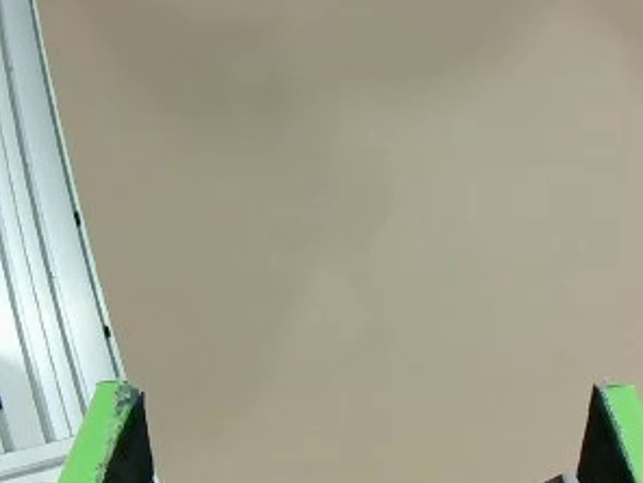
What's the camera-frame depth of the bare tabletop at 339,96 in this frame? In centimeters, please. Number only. 50.6
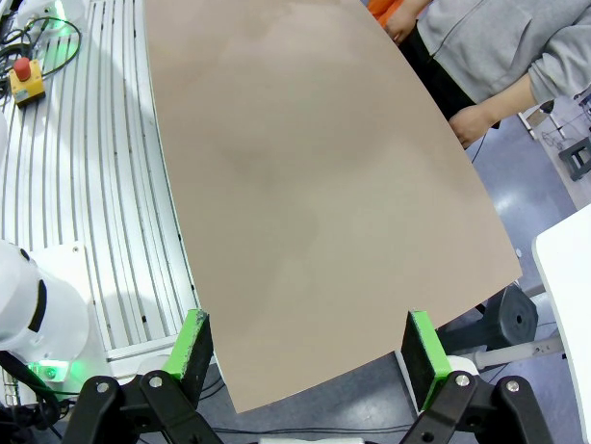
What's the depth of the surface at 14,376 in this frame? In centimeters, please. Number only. 29.7
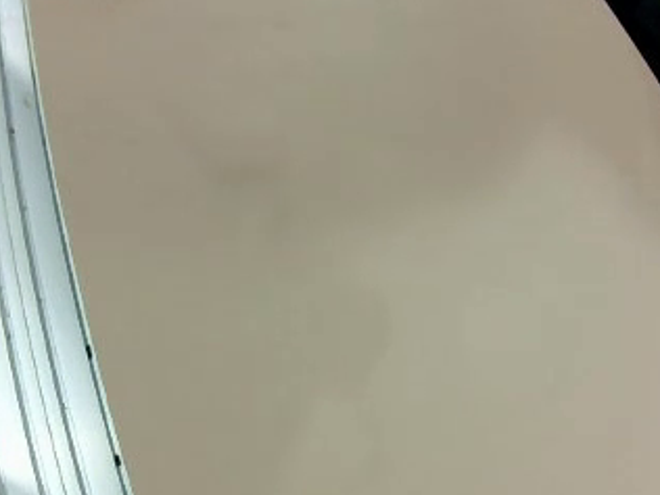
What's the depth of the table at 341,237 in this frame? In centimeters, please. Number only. 51.3
